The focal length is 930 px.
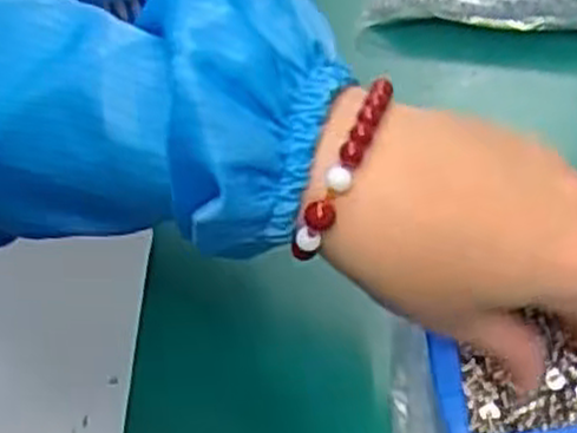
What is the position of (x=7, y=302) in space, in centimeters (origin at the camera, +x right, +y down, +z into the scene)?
(-37.2, 11.6, 127.2)

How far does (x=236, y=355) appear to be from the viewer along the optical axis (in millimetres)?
456

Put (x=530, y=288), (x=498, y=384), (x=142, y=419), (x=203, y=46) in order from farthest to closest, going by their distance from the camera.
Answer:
(x=142, y=419)
(x=498, y=384)
(x=530, y=288)
(x=203, y=46)

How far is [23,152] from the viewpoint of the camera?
1.069 feet

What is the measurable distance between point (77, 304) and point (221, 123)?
3.356ft

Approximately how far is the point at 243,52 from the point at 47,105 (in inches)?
3.04

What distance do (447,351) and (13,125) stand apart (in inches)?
6.80

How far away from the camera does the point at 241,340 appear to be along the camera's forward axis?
1.492 feet

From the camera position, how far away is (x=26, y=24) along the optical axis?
33.8 centimetres

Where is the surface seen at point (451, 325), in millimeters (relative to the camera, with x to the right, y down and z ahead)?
(57, 38, 322)

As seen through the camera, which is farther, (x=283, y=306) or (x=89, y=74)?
(x=283, y=306)

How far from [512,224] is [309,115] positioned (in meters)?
0.075

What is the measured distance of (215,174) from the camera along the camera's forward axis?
0.265m

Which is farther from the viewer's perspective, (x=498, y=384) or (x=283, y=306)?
(x=283, y=306)

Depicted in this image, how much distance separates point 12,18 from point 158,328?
16.7 cm

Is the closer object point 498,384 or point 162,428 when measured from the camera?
point 498,384

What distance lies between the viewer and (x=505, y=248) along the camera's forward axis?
29.6 cm

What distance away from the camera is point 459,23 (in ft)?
1.668

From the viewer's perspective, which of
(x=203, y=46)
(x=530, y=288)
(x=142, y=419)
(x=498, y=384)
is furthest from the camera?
(x=142, y=419)

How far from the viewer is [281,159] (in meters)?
0.282

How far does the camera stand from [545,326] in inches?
15.41

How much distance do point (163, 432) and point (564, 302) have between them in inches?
8.80

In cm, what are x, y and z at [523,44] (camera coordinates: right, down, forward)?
(12.9, -9.4, 50.3)
